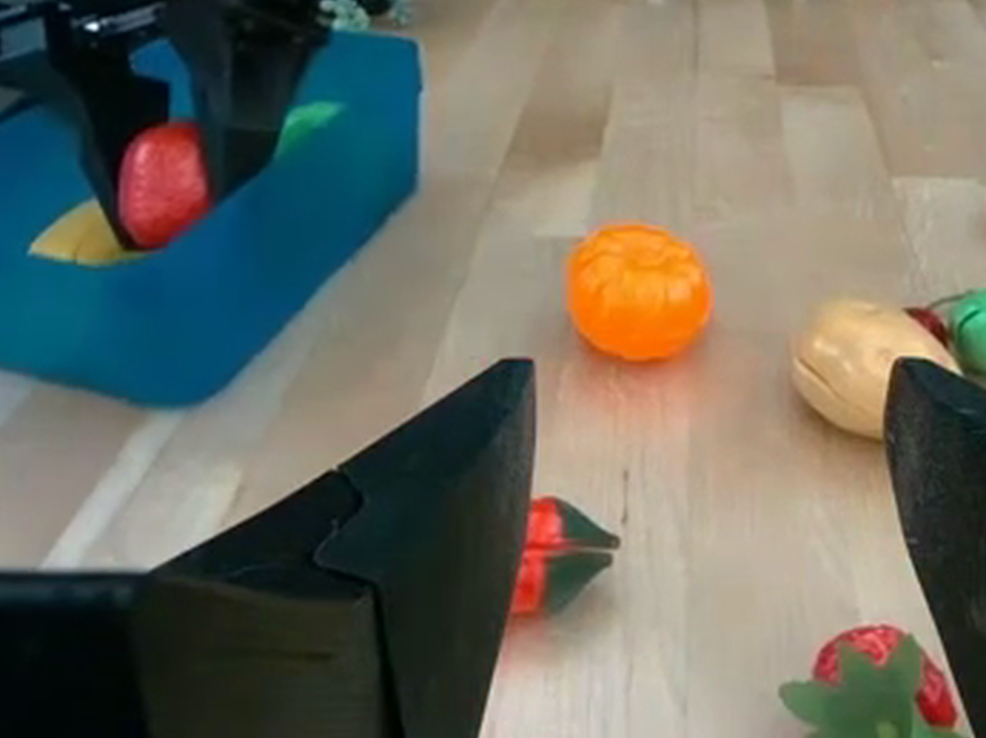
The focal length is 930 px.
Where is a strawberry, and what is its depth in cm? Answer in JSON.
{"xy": [873, 696], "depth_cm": 20.5}
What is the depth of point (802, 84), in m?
0.529
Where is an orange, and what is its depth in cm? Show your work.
Location: (639, 289)
Opposite edges: (568, 293), (711, 293)
Size in the image = 711 - 568 = 143 px
Real size: about 5.0 cm
Depth = focal length * real size / size in the image = 930 * 5.0 / 143 = 32.5 cm
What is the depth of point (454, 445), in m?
0.080
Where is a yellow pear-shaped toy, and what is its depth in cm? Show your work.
Location: (862, 334)
Opposite edges: (809, 404), (912, 319)
Size in the image = sqrt((912 - 809)^2 + (404 - 319)^2) = 134 px
Real size: about 4.3 cm
Depth = focal length * real size / size in the image = 930 * 4.3 / 134 = 29.8 cm
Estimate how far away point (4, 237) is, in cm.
35.6
